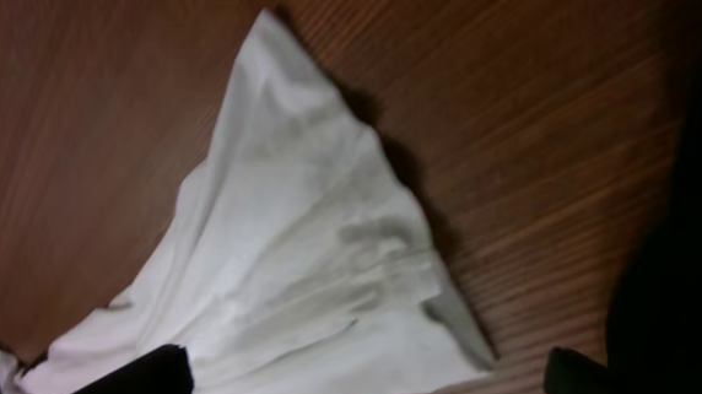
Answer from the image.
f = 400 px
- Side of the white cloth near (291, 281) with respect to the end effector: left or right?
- Left
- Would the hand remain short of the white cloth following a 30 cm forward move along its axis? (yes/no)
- No
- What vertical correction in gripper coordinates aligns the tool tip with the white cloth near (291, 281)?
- Down: 6.9 cm
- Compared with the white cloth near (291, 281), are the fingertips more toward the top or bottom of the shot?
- Bottom
